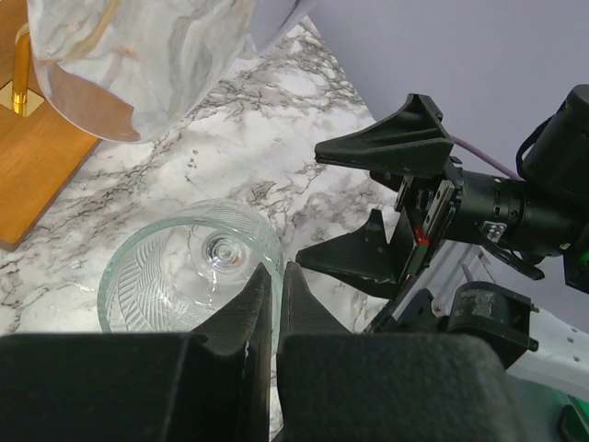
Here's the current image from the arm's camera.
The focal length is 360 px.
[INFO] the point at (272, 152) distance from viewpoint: 0.46 m
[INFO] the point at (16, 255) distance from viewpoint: 0.26 m
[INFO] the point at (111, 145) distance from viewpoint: 0.33 m
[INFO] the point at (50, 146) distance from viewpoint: 0.28 m
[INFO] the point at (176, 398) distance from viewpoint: 0.04 m
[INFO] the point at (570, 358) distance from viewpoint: 0.33 m
